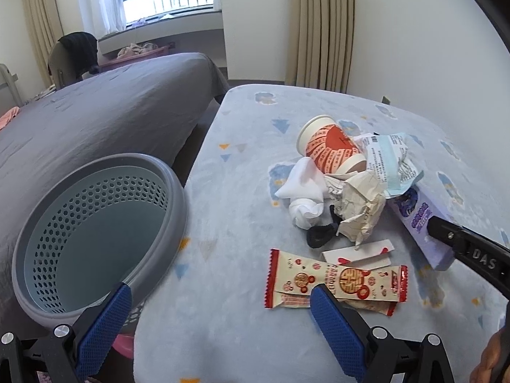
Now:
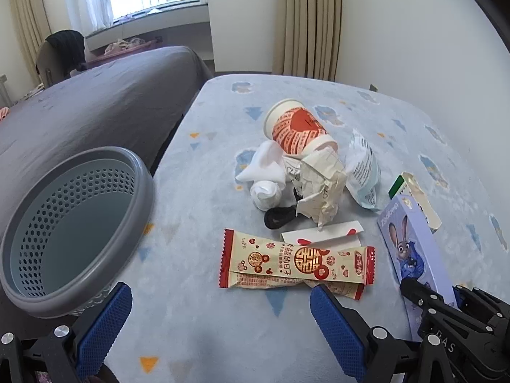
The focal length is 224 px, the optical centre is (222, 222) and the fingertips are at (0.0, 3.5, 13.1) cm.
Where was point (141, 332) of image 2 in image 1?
[181, 354]
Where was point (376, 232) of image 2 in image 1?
[404, 250]
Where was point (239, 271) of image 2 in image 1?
[284, 291]
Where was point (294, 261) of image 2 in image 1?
[339, 282]
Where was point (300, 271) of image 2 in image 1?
[344, 292]
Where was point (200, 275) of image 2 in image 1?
[243, 295]
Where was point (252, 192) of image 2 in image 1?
[293, 210]
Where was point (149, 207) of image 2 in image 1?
[183, 221]
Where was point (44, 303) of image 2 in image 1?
[64, 320]
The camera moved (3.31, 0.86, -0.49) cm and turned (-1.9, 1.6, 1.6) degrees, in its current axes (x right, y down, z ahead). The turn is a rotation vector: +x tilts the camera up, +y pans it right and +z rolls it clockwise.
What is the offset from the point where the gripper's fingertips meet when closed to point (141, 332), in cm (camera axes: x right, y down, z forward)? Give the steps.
Match in image 1: (181, 354)
Lens distortion: too large to triangulate
Estimated depth ≈ 16.1 cm
Right of the camera ≈ -6.7 cm
Down from the camera ≈ 9.2 cm
Offset = (right, down, depth) - fingertips = (-6.7, 9.2, 16.1) - (0.0, 3.5, 13.1) = (-6.7, 5.7, 3.0) cm
Is that point where the fingertips would close? no
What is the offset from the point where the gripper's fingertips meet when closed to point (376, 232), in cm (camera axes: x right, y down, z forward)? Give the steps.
Match in image 1: (404, 250)
Lens distortion: too large to triangulate
Estimated depth ≈ 20.1 cm
Right of the camera ≈ 16.8 cm
Down from the camera ≈ 1.1 cm
Offset = (right, down, depth) - fingertips = (16.8, 1.1, 20.1) - (0.0, 3.5, 13.1) = (16.8, -2.4, 7.0) cm
Is that point where the fingertips would close? no
